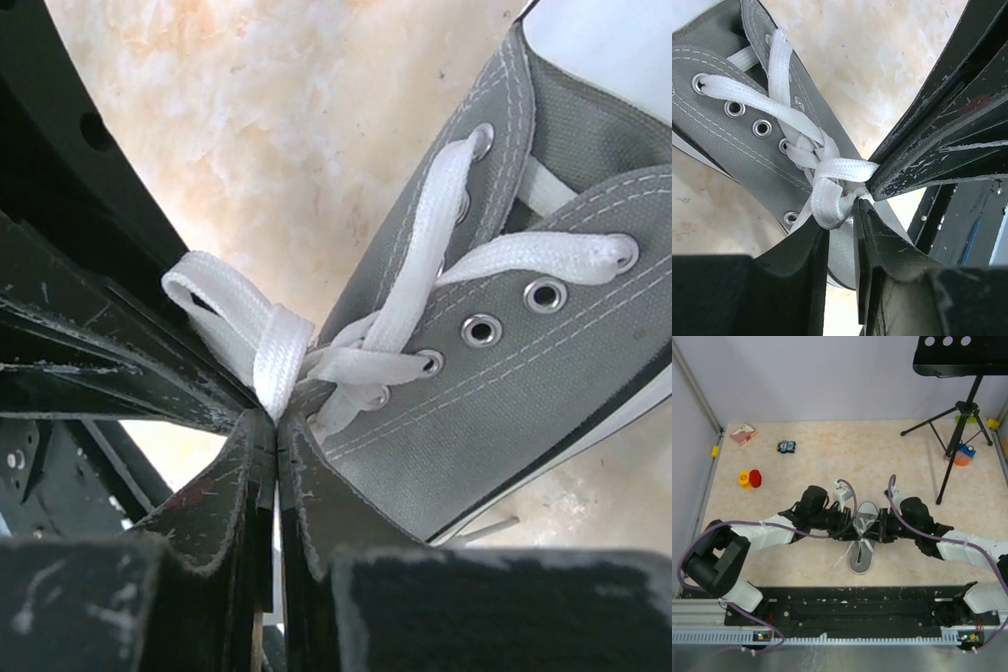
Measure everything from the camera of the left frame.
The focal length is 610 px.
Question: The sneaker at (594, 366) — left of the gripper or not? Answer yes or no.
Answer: no

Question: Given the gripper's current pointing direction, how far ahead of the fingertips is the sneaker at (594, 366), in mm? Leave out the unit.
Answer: 5

